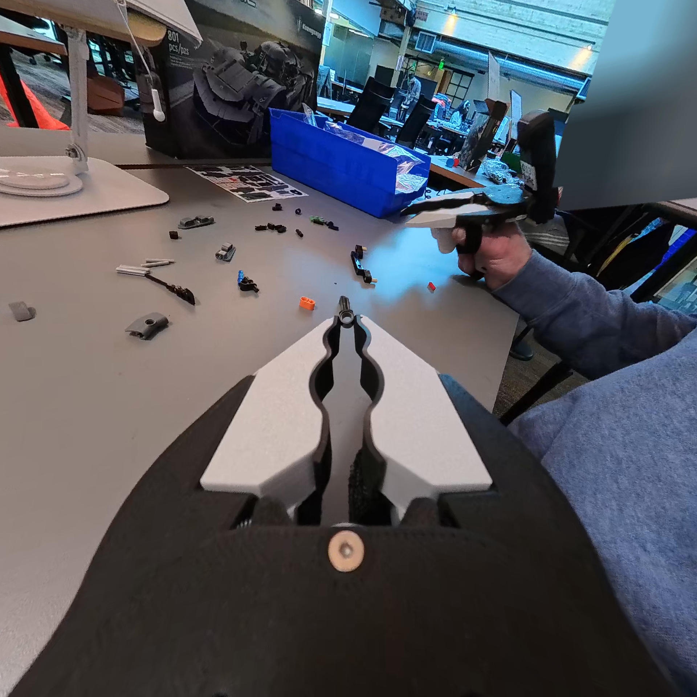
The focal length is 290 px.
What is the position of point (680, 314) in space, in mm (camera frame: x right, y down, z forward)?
(396, -41, 349)

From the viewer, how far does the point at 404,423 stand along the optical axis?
3.05 inches

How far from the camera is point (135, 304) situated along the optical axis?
241mm

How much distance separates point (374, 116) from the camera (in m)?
2.28

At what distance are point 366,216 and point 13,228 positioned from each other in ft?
1.56

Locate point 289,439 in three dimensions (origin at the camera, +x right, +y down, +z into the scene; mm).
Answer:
(-15, 23, 73)

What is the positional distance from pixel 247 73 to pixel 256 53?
3.9 centimetres

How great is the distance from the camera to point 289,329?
26.8 centimetres

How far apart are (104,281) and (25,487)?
0.18 meters

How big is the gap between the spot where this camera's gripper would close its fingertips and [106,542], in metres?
0.12

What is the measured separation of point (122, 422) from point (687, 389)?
0.35 m

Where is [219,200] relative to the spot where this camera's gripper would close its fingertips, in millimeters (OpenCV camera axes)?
(-194, -207, 288)

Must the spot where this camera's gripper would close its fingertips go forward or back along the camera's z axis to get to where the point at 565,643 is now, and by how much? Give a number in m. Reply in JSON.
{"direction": "back", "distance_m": 0.112}

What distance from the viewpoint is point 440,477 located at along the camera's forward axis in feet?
0.21

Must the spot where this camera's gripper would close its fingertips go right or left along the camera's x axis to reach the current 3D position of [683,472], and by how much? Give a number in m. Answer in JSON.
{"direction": "right", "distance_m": 0.174}

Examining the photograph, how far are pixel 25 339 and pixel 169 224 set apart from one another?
0.21 meters

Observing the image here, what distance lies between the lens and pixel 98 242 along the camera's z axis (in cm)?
28.9

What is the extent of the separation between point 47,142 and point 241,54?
343 mm

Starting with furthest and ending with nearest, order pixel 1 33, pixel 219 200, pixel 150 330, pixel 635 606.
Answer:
1. pixel 1 33
2. pixel 219 200
3. pixel 150 330
4. pixel 635 606

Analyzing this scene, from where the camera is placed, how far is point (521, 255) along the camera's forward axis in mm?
395

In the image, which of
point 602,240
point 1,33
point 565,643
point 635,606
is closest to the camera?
point 565,643

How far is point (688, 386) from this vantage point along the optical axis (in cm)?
18.6

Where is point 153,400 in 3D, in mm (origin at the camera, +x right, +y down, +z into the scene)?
(-123, 33, 185)

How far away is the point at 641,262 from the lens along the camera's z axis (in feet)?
5.26

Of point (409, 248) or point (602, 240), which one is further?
point (602, 240)

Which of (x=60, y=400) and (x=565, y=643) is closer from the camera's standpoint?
(x=565, y=643)

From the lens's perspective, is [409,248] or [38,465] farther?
[409,248]
